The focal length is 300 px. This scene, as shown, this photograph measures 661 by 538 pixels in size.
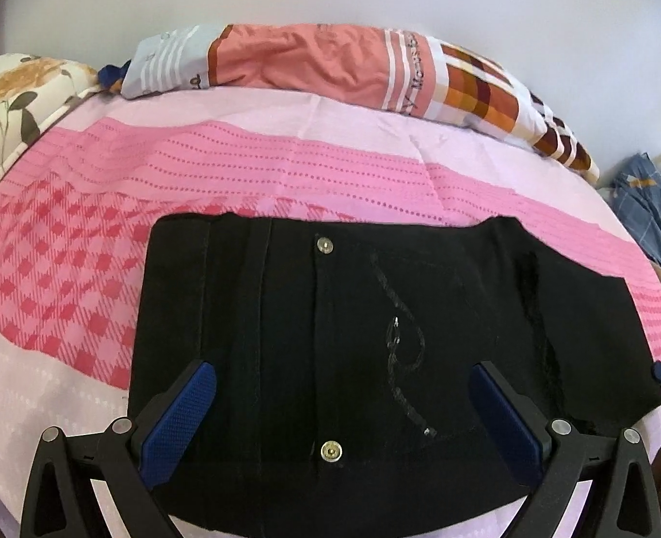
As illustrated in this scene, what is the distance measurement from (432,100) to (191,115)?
361mm

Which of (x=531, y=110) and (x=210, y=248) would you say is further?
(x=531, y=110)

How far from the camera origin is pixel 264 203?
22.1cm

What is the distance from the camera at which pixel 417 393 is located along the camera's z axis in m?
0.148

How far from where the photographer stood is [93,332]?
0.138 meters

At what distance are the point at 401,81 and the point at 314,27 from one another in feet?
0.590

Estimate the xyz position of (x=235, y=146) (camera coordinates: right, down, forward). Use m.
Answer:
(-0.102, -0.131, 0.289)

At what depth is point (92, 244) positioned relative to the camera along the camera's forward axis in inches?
7.09

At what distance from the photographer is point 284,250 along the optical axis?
0.561 ft

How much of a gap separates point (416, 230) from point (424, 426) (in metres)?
0.146

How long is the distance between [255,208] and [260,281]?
0.272ft

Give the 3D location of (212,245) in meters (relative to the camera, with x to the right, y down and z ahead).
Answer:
(-0.067, -0.013, 0.160)

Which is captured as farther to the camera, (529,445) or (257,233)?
(257,233)

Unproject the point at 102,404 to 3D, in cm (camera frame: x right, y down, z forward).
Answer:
(-13.2, 7.6, 12.0)

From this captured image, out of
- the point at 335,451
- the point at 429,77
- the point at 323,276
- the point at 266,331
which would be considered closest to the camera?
the point at 335,451

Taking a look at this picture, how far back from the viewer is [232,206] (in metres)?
0.214

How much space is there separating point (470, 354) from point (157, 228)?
0.687 feet

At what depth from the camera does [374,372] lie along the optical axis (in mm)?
149

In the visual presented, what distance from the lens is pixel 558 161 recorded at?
1.651 feet

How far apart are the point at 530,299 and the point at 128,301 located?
1.017ft

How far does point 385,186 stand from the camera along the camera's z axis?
0.290 m

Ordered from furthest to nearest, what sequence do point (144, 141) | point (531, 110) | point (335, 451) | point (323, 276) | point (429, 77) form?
point (531, 110), point (429, 77), point (144, 141), point (323, 276), point (335, 451)

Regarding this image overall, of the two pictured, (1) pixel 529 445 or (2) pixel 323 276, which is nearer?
(1) pixel 529 445
